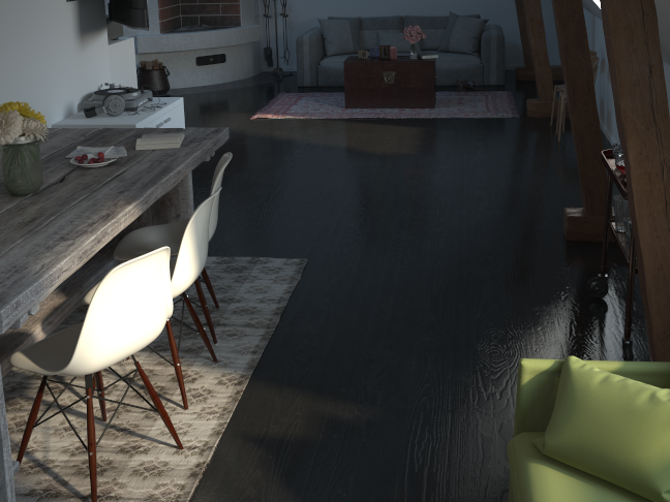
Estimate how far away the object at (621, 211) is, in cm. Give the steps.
Endpoints: (618, 195), (623, 233)
True size ≈ 17.3 cm
Size in the image = sqrt((623 - 618)^2 + (233 - 195)^2) = 38 px
Focal length ≈ 920 px
Distance from the camera = focal length * true size / size in the image = 920 * 17.3 / 38 = 418.8 cm
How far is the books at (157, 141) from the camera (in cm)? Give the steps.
Endpoints: (135, 142), (183, 140)
True size ≈ 23.0 cm
Size in the image = sqrt((183 - 135)^2 + (142 - 140)^2) = 48 px
Distance from the camera = focal length * true size / size in the image = 920 * 23.0 / 48 = 440.8 cm
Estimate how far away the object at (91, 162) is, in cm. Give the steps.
Endpoints: (70, 160), (116, 161)
True size ≈ 20.3 cm
Size in the image = sqrt((116 - 70)^2 + (161 - 160)^2) = 46 px
Distance from the camera = focal length * true size / size in the image = 920 * 20.3 / 46 = 406.0 cm
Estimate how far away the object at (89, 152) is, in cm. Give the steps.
Endpoints: (66, 157), (117, 156)
True size ≈ 23.6 cm
Size in the image = sqrt((117 - 66)^2 + (157 - 156)^2) = 51 px
Distance from the camera = focal length * true size / size in the image = 920 * 23.6 / 51 = 425.7 cm
